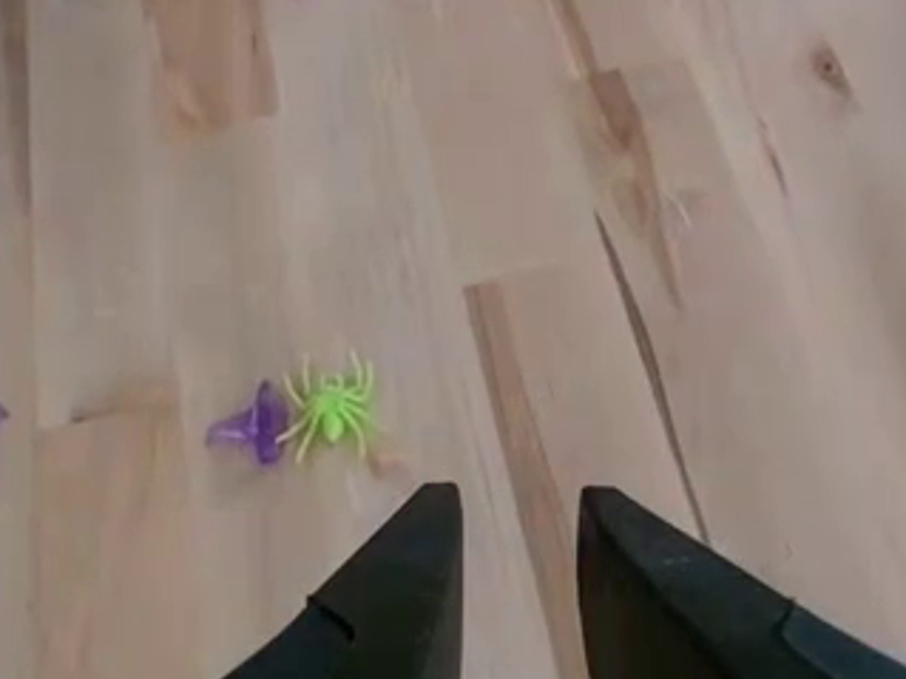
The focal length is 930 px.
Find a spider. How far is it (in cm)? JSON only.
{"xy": [333, 399], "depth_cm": 26.0}
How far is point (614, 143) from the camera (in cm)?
28.4
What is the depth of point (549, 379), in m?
0.256
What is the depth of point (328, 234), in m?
0.283
